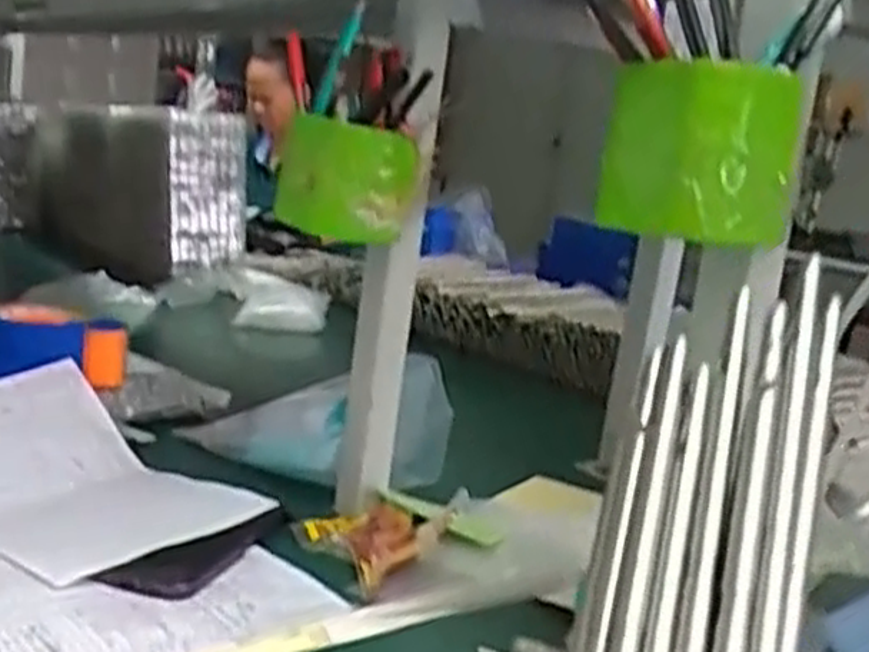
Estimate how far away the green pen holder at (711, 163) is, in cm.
49.4
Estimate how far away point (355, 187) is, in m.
0.689
